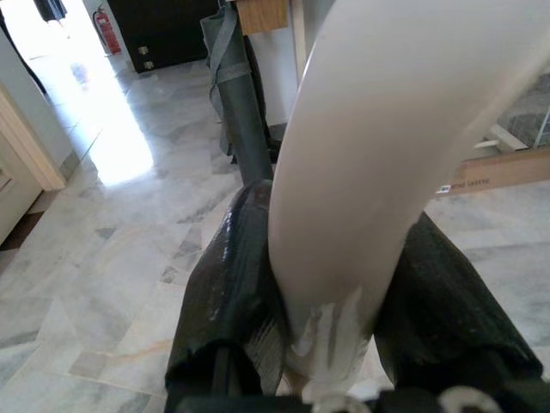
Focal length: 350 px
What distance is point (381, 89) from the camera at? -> 0.069 meters
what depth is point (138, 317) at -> 1.049 meters
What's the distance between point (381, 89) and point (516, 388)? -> 0.066 meters
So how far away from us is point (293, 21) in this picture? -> 1.176 meters
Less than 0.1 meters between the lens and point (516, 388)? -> Yes
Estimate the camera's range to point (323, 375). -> 0.078 meters
